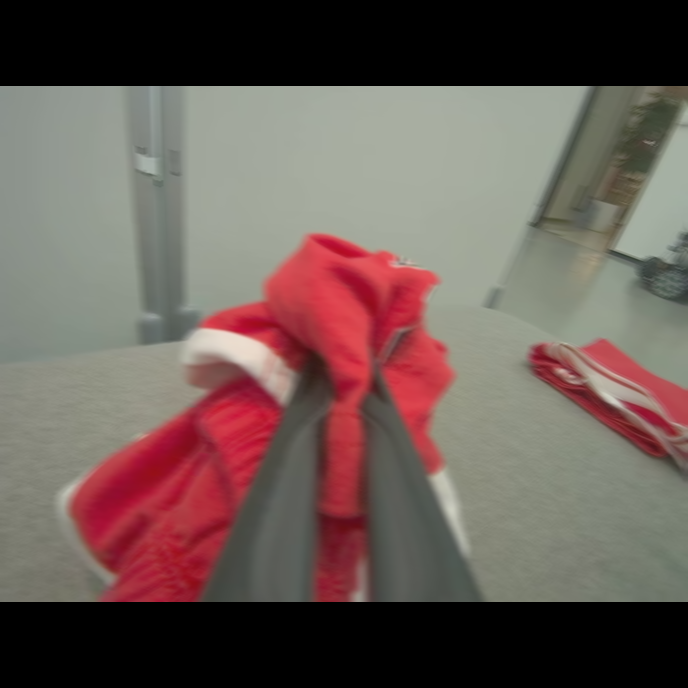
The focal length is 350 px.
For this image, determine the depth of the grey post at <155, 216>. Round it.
From the lens, the grey post at <155, 216> is about 52cm away.

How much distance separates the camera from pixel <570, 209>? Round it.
The distance between the lens and pixel <570, 209> is 387cm.

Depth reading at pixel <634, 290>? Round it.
The camera sees pixel <634, 290> at a depth of 259cm.

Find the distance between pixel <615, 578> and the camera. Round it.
Seen from the camera, pixel <615, 578> lies at a depth of 22cm.

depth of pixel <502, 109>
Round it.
In this image, the depth of pixel <502, 109> is roughly 75cm.

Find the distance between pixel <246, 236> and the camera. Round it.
The depth of pixel <246, 236> is 63cm.

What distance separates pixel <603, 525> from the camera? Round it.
Measured from the camera, pixel <603, 525> is 25cm away.

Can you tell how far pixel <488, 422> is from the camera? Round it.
The distance from the camera to pixel <488, 422> is 32cm.

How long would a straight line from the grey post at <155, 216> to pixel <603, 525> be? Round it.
The distance of the grey post at <155, 216> from pixel <603, 525> is about 64cm.

